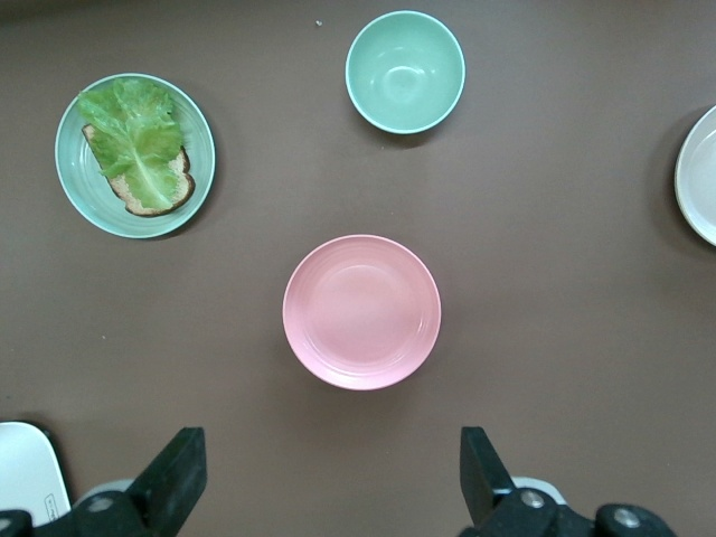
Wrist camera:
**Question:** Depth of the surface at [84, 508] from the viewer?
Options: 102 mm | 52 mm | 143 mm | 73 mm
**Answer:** 102 mm

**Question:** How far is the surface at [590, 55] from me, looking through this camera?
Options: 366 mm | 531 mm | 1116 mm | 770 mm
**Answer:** 531 mm

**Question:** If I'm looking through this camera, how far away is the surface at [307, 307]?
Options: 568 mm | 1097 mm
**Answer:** 568 mm

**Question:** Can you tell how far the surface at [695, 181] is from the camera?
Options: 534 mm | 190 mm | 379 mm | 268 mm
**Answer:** 534 mm

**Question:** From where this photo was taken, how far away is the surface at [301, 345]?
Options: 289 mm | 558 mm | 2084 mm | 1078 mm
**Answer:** 558 mm

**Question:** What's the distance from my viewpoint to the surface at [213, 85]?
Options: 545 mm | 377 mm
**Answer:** 545 mm

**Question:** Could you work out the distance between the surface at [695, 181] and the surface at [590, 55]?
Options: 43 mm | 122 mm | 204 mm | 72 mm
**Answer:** 204 mm

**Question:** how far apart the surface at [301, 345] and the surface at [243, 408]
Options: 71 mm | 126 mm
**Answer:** 126 mm

